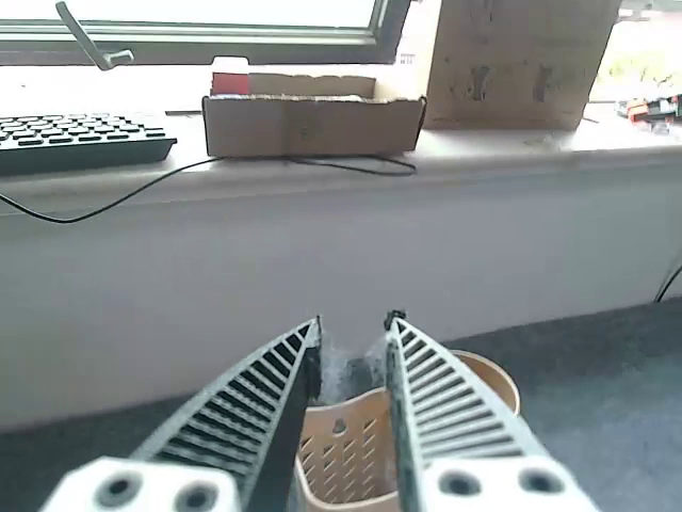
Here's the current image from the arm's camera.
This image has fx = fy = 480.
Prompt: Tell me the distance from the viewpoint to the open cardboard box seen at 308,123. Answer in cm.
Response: 40 cm

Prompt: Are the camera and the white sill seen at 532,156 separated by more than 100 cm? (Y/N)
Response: N

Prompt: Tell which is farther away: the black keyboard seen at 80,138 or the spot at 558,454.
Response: The spot at 558,454

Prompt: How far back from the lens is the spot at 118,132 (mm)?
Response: 398 mm

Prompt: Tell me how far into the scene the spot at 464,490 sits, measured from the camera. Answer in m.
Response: 0.08 m

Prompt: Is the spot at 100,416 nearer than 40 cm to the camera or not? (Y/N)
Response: N

